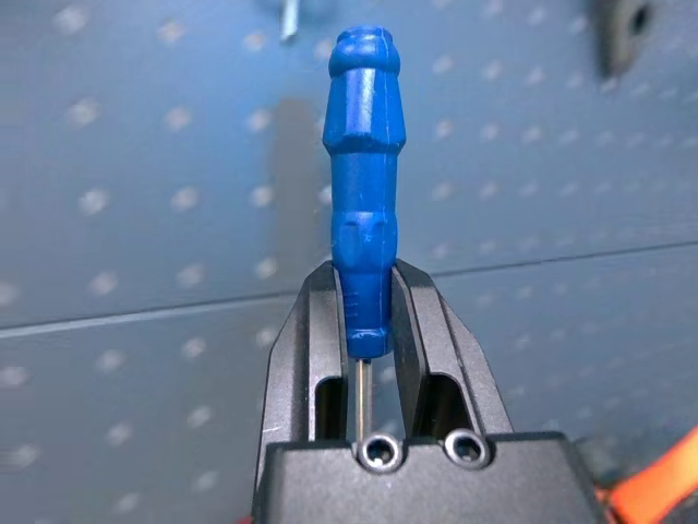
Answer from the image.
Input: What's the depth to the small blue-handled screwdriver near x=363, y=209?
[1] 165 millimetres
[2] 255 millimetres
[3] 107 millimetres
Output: 1
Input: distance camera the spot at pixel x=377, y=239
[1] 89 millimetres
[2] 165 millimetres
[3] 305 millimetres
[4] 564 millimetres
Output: 2
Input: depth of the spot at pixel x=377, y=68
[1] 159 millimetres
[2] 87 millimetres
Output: 1
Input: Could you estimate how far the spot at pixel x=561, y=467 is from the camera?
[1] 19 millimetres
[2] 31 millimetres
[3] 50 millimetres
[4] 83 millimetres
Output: 4
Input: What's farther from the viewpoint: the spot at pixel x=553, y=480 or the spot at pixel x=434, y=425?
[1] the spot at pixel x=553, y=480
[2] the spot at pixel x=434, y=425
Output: 2
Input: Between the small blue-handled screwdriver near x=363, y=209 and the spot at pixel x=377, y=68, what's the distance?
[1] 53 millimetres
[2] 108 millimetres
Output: 1
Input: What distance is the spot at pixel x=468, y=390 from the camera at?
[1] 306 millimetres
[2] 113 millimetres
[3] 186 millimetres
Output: 2
